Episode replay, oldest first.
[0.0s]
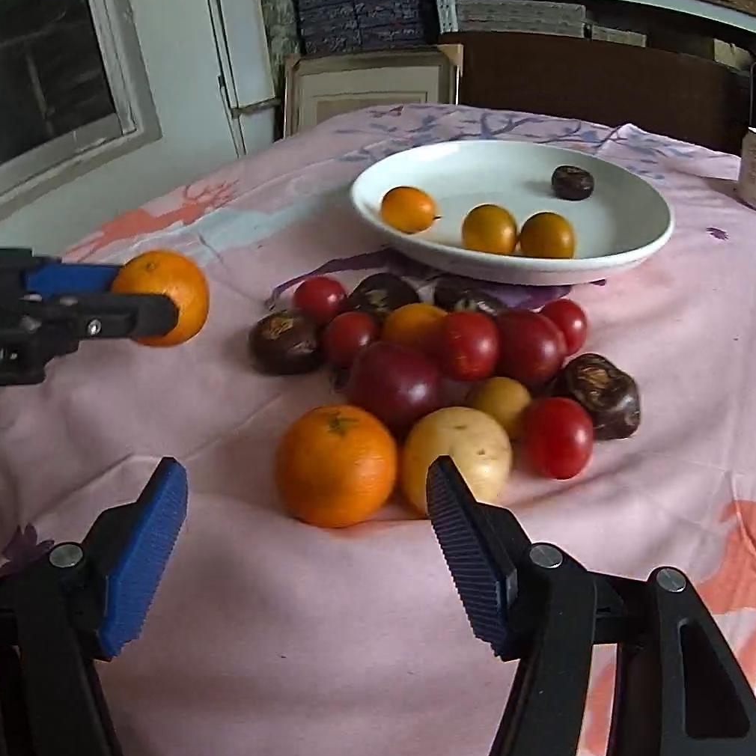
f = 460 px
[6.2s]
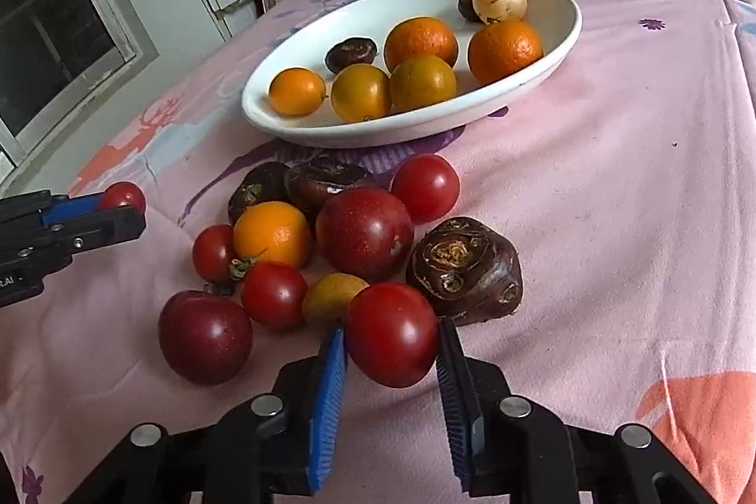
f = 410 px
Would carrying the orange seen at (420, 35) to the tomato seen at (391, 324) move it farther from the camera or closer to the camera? Closer.
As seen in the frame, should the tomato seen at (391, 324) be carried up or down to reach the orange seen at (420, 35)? Up.
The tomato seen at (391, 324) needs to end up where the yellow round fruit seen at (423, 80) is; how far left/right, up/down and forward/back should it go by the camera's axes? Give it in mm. Right by 17 mm, then up by 105 mm, then forward by 95 mm.
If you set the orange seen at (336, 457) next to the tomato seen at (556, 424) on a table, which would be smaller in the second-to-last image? The tomato.
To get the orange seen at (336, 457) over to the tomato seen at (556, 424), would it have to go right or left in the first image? Right.
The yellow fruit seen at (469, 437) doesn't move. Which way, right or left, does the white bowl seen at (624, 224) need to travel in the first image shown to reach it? Left.
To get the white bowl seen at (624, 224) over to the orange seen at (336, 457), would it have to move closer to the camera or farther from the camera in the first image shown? Closer.
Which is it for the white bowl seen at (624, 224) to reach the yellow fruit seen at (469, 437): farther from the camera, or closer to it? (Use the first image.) Closer.
